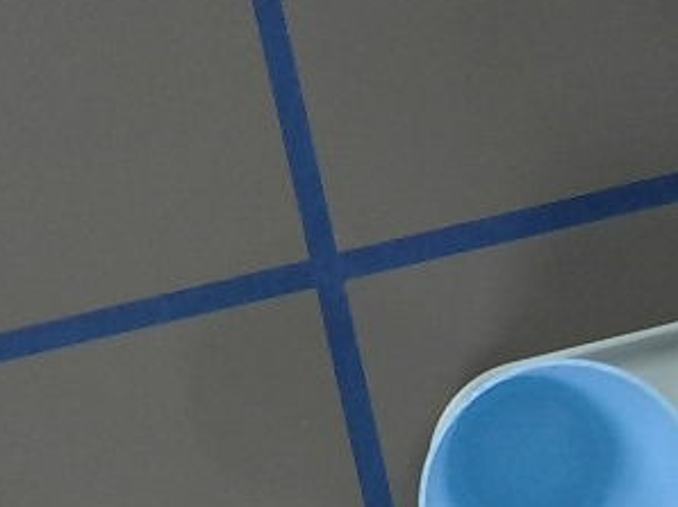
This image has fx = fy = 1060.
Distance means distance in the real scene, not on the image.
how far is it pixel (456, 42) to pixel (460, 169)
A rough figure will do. approximately 4 centimeters
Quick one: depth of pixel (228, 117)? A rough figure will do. approximately 37 centimeters
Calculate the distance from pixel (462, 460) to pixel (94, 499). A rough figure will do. approximately 13 centimeters
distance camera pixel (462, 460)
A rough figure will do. approximately 35 centimeters
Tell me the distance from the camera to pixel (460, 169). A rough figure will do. approximately 37 centimeters
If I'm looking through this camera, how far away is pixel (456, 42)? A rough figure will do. approximately 37 centimeters
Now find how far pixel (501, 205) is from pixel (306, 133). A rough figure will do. approximately 7 centimeters
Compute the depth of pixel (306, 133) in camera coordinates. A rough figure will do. approximately 37 centimeters
